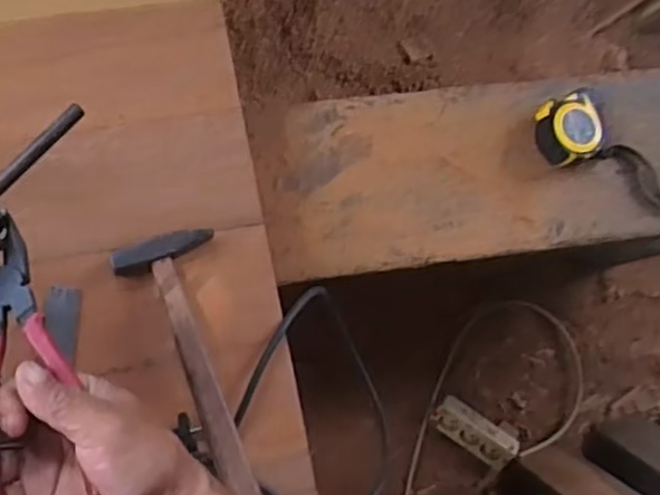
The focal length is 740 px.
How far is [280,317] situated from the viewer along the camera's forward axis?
0.664 metres

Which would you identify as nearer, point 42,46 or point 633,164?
point 42,46

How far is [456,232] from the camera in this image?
0.767 meters

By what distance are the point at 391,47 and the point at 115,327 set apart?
2.031ft

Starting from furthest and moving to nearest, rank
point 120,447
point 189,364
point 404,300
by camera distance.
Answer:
point 404,300, point 189,364, point 120,447

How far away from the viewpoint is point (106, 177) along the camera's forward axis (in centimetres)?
64.0

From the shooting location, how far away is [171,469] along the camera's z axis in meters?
0.406

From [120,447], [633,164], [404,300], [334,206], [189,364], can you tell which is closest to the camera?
[120,447]

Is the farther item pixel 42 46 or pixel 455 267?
pixel 455 267

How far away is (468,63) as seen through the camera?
1125 millimetres

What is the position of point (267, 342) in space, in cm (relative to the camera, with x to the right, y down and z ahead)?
(-5.7, 8.5, 65.4)

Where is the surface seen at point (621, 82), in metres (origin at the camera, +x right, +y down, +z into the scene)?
(0.301, -0.170, 0.831)

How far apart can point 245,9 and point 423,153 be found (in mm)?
361

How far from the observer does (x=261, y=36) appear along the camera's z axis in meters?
0.983

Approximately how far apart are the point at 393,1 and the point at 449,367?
2.119 ft

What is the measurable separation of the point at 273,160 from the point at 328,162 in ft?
0.181

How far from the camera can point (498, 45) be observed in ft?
3.809

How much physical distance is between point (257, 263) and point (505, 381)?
33.95 inches

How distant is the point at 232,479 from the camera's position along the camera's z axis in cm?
57.5

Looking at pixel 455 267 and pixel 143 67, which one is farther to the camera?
pixel 455 267

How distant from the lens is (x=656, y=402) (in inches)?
57.62

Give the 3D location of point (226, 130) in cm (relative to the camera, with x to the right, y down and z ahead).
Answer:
(-9.5, -10.4, 66.8)

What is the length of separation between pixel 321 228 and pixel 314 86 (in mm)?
343
